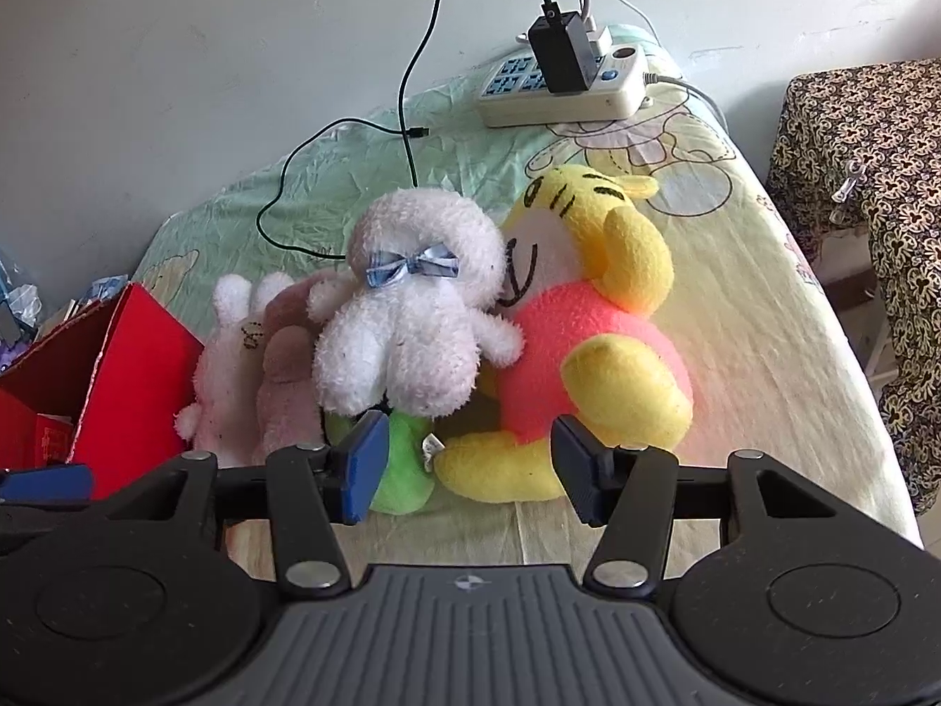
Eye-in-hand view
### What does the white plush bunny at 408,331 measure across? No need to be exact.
Maybe 90 mm.

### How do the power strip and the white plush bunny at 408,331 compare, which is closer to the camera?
The white plush bunny is nearer.

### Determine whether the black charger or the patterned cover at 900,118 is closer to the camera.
It's the black charger.

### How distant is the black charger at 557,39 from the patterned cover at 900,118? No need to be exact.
roughly 459 mm

